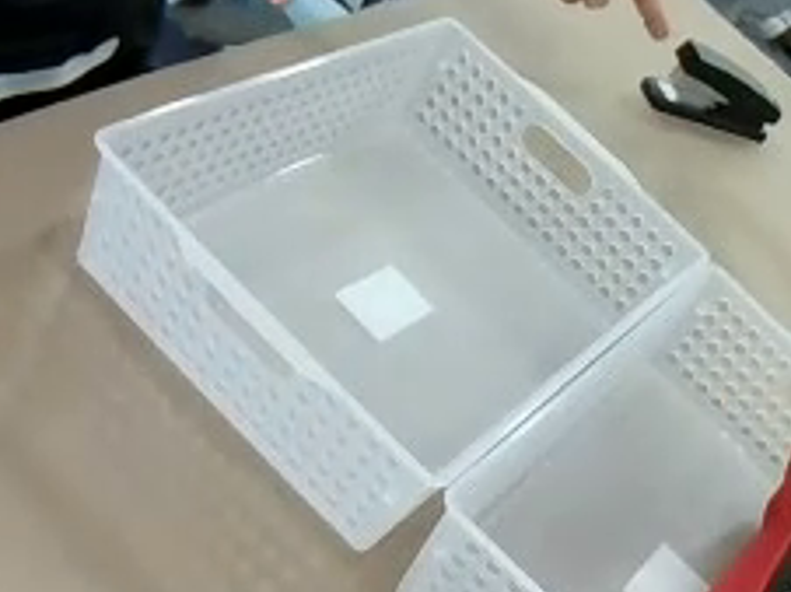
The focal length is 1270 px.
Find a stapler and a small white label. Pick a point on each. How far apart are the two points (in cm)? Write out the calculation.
Stapler: pixel (708, 92), depth ≈ 100.8 cm
Small white label: pixel (386, 303), depth ≈ 65.7 cm
Offset across the image ≈ 29.0 cm
Depth offset = 100.8 - 65.7 = 35.1 cm
Distance = √(offset across the image² + depth offset²) = √(29.0² + 35.1²) = 45.5 cm
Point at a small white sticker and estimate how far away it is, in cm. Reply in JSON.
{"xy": [666, 590], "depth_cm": 63.3}
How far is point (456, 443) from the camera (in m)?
0.621
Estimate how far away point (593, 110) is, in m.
0.904
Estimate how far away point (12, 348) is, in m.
0.516
